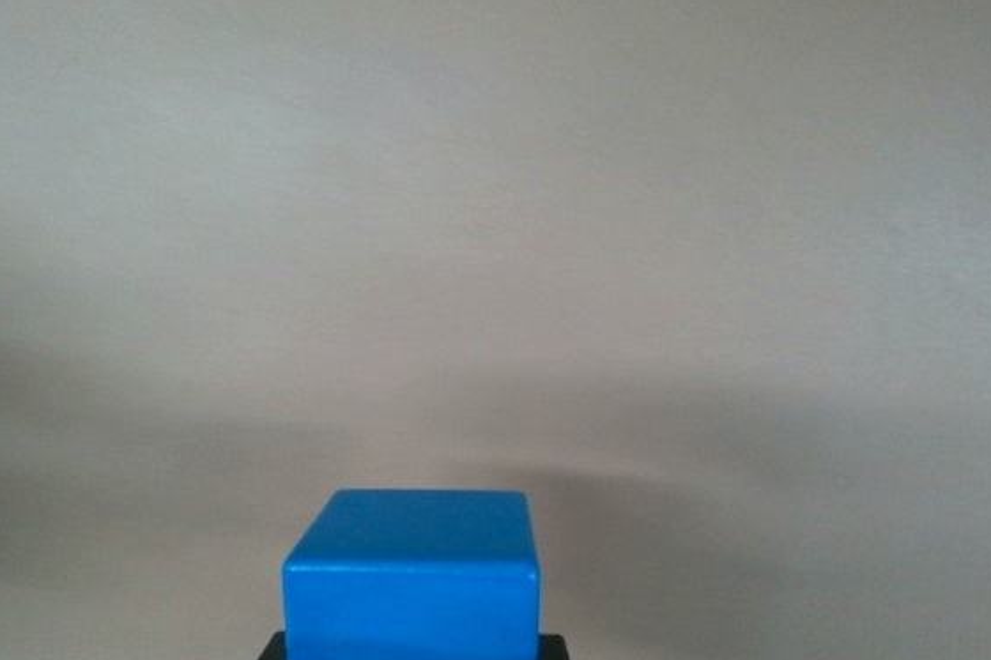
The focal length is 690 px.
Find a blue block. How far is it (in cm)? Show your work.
Pixel: (411, 586)
Edges: (287, 635), (537, 635)
Apparent size = 537 - 287 = 250 px
Actual size ~ 4.9 cm
Depth = focal length * actual size / apparent size = 690 * 4.9 / 250 = 13.5 cm
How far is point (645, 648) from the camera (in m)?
0.308
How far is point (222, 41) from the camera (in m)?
0.264
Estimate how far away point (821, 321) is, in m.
0.274
